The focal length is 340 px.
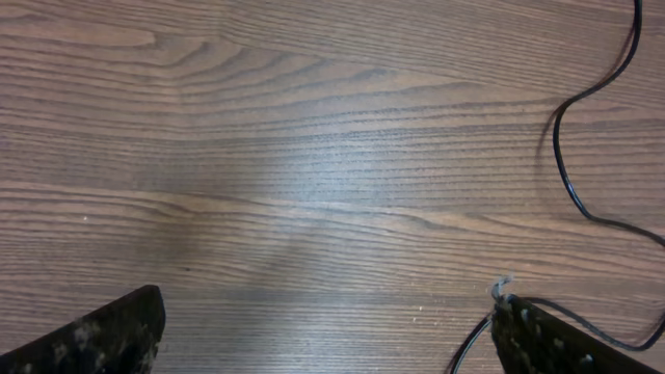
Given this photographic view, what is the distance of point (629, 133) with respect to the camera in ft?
1.11

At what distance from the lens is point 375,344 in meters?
0.28

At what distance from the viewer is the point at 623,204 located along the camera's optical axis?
33.3 centimetres

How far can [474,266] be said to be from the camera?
301mm

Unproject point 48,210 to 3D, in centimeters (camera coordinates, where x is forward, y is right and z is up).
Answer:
(24.2, -20.7, -1.6)

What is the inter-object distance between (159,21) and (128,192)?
0.14m

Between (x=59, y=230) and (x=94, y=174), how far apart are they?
4.7 cm

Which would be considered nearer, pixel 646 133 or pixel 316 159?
pixel 316 159

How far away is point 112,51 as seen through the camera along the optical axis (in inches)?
9.98

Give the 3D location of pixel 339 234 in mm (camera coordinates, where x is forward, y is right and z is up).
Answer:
(279, 4, -38)

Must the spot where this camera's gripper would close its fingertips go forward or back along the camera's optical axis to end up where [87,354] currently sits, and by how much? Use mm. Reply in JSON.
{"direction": "back", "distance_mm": 29}

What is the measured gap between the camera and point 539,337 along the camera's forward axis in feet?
0.25

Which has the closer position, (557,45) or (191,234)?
(191,234)

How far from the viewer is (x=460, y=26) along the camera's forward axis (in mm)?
308

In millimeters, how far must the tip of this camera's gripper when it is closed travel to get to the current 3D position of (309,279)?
184

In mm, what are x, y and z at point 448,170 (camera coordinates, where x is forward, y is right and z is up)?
(300, 102, 15)

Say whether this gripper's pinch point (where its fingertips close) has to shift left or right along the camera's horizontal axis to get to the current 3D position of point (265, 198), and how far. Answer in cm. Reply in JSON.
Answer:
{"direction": "left", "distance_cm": 5.3}

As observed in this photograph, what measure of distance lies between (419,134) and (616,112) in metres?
0.21

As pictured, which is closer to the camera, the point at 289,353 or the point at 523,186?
the point at 289,353

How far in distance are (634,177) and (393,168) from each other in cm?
25.6

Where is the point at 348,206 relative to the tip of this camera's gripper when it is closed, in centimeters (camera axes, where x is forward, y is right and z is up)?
(18.7, 1.3, 1.8)

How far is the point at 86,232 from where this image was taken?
246 millimetres

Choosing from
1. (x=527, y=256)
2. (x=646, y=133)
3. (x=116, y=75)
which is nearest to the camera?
(x=116, y=75)

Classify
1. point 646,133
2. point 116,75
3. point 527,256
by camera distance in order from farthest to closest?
point 646,133 > point 527,256 > point 116,75

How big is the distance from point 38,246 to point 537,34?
1.502 ft

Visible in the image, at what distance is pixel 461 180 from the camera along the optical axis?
11.88 inches

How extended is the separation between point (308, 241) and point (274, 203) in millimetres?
41
